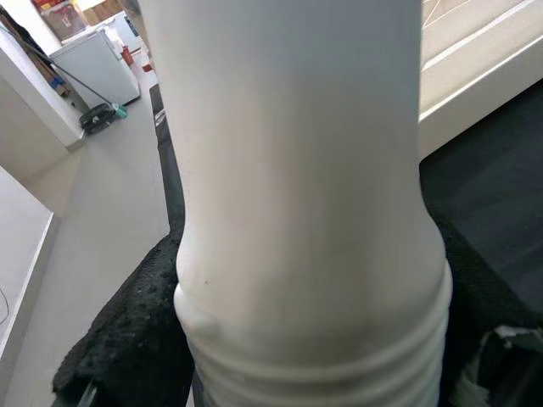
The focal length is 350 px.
Prompt: Depth estimate for the leg seen at (305, 170), please. Tell me briefly.
Response: Looking through the camera, the leg seen at (305, 170) is about 5.9 centimeters away.

Prompt: Check whether the distance from the camera to point (390, 45) is below 9.8 centimeters. True or false?
Response: True

Prompt: From where this photo was taken, how far away is point (522, 120)? Tell me briefly.
Response: Seen from the camera, point (522, 120) lies at a depth of 23.6 centimeters.

